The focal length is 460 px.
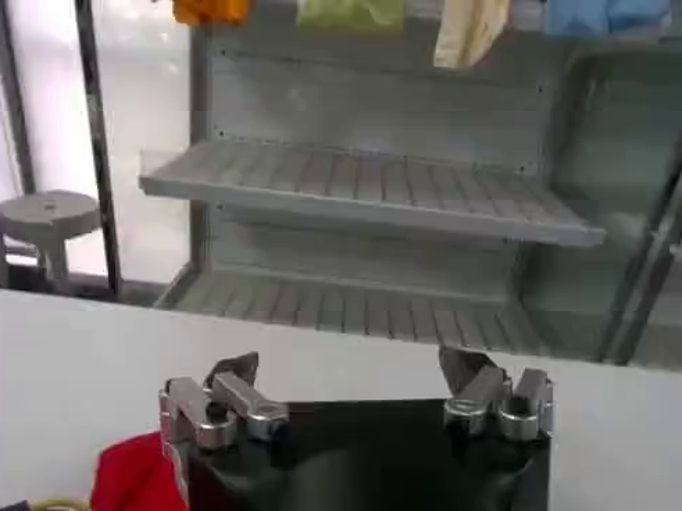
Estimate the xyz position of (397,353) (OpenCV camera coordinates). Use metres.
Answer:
(0.044, 0.075, 0.352)

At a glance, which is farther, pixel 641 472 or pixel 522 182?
pixel 522 182

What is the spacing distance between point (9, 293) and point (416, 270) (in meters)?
1.02

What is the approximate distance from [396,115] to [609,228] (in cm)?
55.3

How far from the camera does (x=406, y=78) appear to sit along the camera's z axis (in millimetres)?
1120

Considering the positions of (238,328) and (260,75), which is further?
(260,75)

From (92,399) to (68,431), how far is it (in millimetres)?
26

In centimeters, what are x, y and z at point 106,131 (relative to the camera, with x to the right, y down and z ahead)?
(-41.3, -21.8, 81.0)

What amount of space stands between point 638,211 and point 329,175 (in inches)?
23.27

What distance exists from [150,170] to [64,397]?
0.74m

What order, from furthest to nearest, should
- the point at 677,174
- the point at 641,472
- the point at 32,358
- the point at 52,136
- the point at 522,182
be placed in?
the point at 52,136, the point at 522,182, the point at 677,174, the point at 32,358, the point at 641,472

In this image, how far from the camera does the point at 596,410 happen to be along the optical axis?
0.31m

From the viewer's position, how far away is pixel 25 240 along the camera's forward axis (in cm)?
127.3

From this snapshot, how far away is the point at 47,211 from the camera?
1314 millimetres

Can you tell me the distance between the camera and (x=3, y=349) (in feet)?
1.02

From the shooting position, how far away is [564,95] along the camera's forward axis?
1.09 m

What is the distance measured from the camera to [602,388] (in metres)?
0.34

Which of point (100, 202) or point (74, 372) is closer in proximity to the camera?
point (74, 372)

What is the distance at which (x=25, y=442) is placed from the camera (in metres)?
0.24

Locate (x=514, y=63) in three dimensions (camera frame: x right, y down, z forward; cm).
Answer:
(40.7, -45.1, 108.1)

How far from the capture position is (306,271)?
1272 millimetres

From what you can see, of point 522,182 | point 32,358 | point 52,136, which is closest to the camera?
point 32,358

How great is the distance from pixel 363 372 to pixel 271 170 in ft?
2.42
